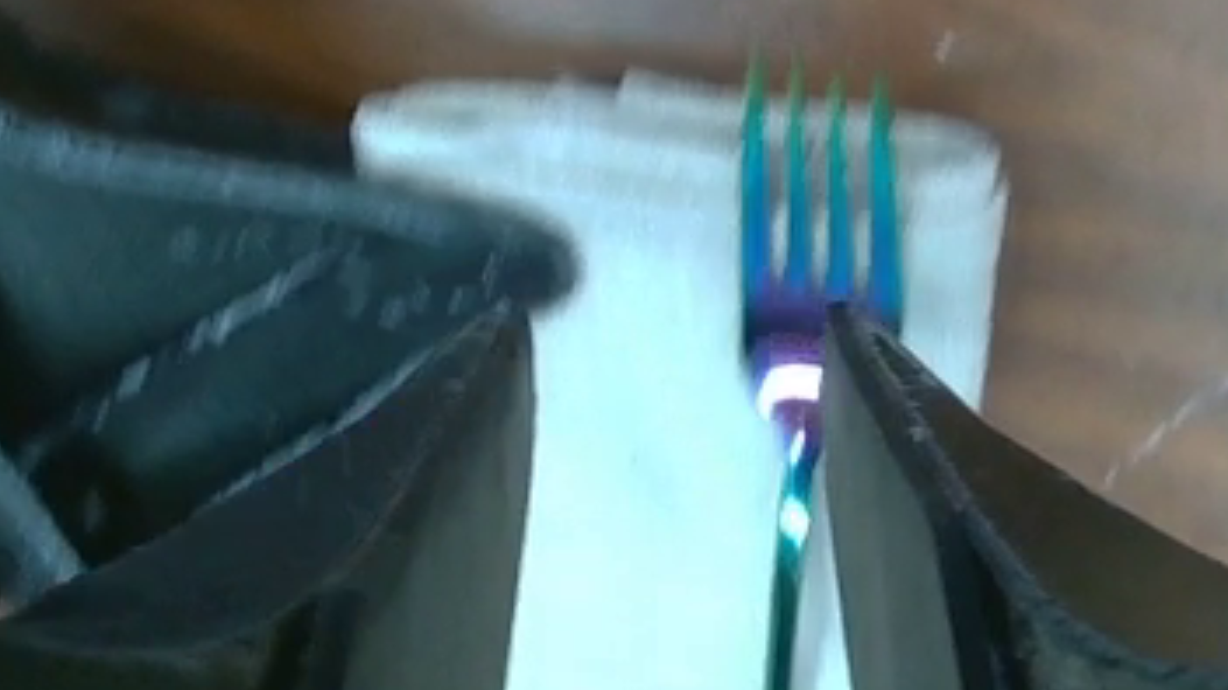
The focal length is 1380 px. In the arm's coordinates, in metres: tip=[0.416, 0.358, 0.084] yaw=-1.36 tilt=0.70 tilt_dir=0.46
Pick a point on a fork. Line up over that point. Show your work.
Fork: pixel (785, 302)
Going straight down, the gripper lands at: (741, 243)
Gap right in the picture: about 0.007 m
Gap up in the picture: about -0.008 m
Picture right, in the arm's axes = (cos(yaw), sin(yaw)) = (cos(-1.36), sin(-1.36)) = (0.209, -0.978)
Picture up, in the arm's axes = (-sin(yaw), cos(yaw)) = (0.978, 0.209)
Move = gap right * picture right + gap up * picture up = 0.007 * (0.209, -0.978) + (-0.008) * (0.978, 0.209) = (-0.006, -0.009) m
New position = tip + move = (0.416, 0.358) + (-0.006, -0.009) = (0.410, 0.349) m
Length of the move = sqrt((-0.006)^2 + (-0.009)^2) = 0.011 m
Already lined up (within 0.02 m)? 0.011 < 0.02, so yes
